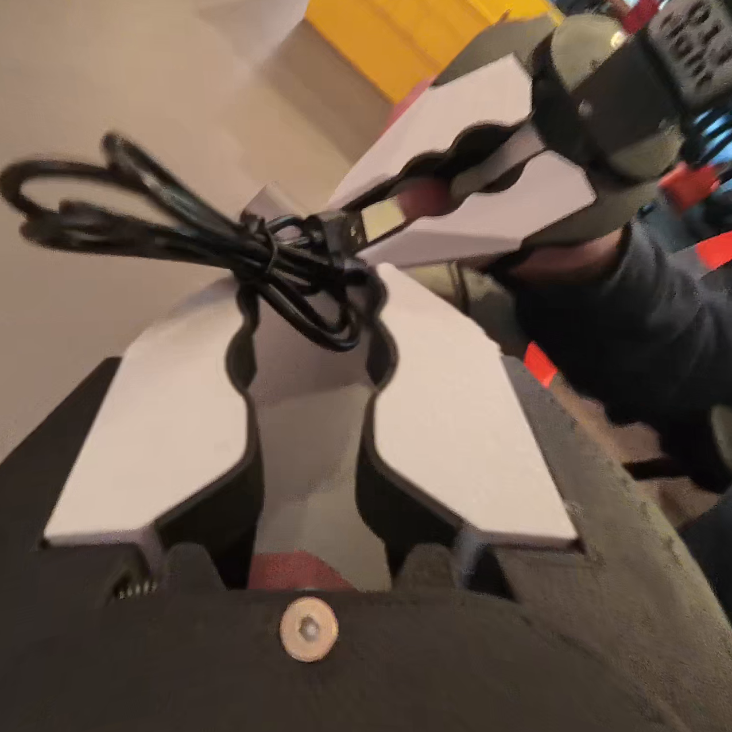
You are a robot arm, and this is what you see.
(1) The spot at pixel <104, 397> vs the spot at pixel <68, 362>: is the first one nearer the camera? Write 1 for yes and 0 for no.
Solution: 1
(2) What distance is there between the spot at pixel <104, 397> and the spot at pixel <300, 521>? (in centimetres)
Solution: 13.9
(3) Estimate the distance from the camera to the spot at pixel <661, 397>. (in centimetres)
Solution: 36.3
